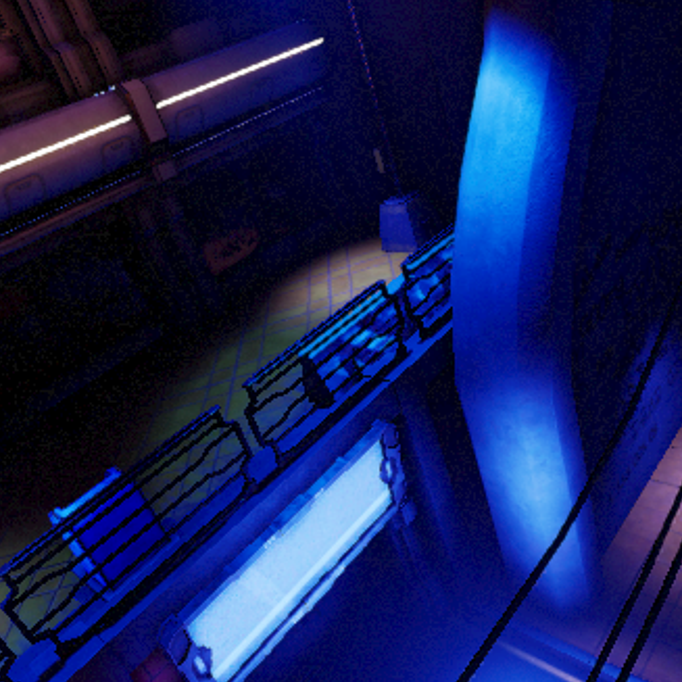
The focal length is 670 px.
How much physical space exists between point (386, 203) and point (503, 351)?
250 inches

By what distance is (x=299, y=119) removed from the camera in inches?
600

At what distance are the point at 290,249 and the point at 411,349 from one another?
6520 mm

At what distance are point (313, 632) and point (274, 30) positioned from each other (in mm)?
11426

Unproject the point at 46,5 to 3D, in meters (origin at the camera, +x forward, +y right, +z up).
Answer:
(11.22, -4.78, 5.48)

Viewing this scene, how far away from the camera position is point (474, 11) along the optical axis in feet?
40.3

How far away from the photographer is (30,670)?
668cm

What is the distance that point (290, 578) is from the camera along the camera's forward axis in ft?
26.6

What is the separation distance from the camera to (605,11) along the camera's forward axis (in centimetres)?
808

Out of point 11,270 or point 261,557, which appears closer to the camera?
point 261,557

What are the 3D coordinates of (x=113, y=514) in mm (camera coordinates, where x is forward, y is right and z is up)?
(7520, -2508, -1927)

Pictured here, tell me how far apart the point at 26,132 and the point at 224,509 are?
22.4 ft

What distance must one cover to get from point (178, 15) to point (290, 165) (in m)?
3.87

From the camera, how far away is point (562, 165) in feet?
26.0

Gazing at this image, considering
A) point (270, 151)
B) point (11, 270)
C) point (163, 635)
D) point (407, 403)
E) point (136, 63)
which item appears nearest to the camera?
point (163, 635)

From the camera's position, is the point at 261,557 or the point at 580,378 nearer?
the point at 261,557

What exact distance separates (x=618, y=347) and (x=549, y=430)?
270cm

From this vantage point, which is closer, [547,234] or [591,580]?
[547,234]

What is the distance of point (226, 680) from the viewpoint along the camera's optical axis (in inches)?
304

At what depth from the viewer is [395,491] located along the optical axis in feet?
30.3

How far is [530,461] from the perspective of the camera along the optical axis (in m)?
8.91

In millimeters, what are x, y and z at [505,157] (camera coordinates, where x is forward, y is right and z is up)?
(8243, 2066, 2280)

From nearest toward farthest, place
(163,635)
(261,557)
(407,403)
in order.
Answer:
(163,635)
(261,557)
(407,403)
